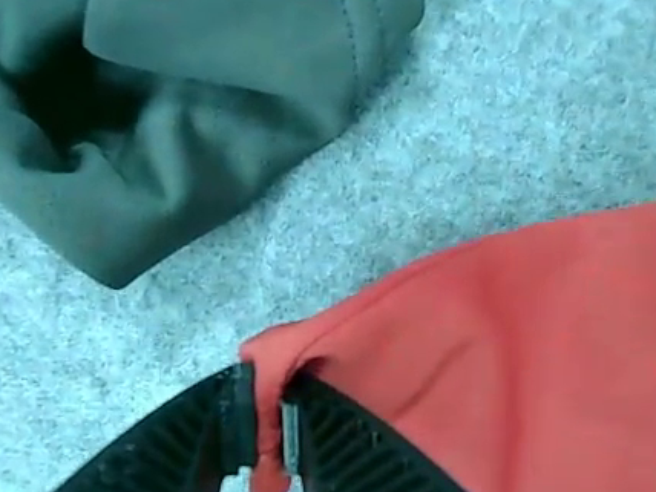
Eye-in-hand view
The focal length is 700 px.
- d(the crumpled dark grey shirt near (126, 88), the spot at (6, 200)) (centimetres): 4.1
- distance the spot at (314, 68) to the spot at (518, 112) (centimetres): 5.2
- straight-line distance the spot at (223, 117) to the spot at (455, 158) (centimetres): 5.5
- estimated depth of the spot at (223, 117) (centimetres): 14.9
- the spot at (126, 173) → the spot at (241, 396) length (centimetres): 4.9
